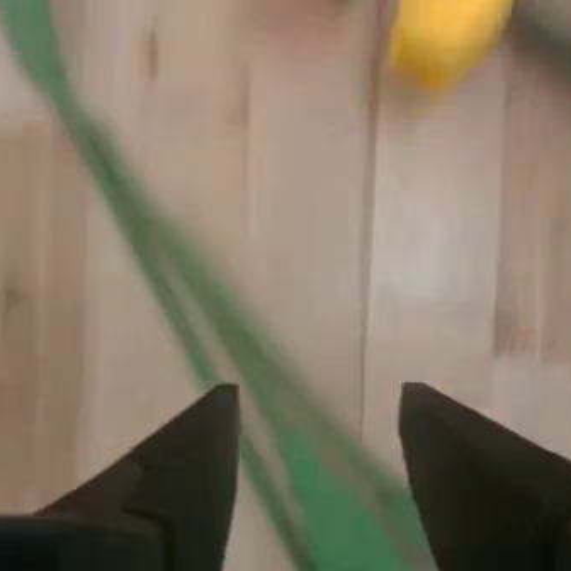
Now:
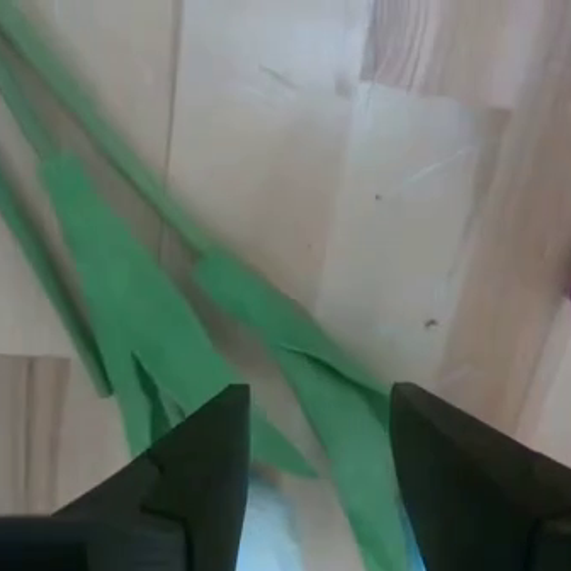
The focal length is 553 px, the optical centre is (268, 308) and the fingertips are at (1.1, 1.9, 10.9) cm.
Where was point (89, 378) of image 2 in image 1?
out of view
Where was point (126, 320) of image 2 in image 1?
[342, 553]
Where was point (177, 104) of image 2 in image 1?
[367, 388]
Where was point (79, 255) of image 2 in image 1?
[304, 504]
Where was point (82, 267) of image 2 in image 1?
[306, 513]
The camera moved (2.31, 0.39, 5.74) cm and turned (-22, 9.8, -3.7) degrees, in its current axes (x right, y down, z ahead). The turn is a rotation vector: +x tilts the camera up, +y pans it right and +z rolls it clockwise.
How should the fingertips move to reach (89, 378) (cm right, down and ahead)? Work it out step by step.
In image 1: out of view, so can't triangulate
Depth by eye ≈ 15.1 cm
Right of the camera = (x − centre x) × depth / focal length = (89 − 268) × 15.1 / 553 = -4.9 cm
Down from the camera = (y − centre y) × depth / focal length = (378 − 308) × 15.1 / 553 = 1.9 cm
From the fingertips = (right, down, depth) − fingertips = (-4.9, 1.9, 15.1) − (1.1, 1.9, 10.9) = (-6.0, 0.0, 4.2) cm
Between the fingers? no
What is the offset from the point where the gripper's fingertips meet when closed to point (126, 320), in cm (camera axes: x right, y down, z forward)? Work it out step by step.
In image 1: (342, 553)
Lens distortion: small
Corrected for the turn = (342, 553) rotated by (22, -9.8, 3.7) degrees = (236, 326)
Parallax in x = 236 − 126 = 110 px
Pixels from centre = 236 − 268 = -32 px
Depth = (focal length × move right − pixels from centre × move ahead) / parallax = (553 × 2.31 − (-32) × 5.74) / 110 = (1277.43 − (-183.68)) / 110 = 1461.11 / 110 = 13.3 cm
Right of the camera = (x − centre x) × depth / focal length = (126 − 268) × 13.3 / 553 = -3.4 cm
Down from the camera = (y − centre y) × depth / focal length = (320 − 308) × 13.3 / 553 = 0.3 cm
From the fingertips = (right, down, depth) − fingertips = (-3.4, 0.3, 13.3) − (1.1, 1.9, 10.9) = (-4.5, -1.6, 2.4) cm
Between the fingers? no
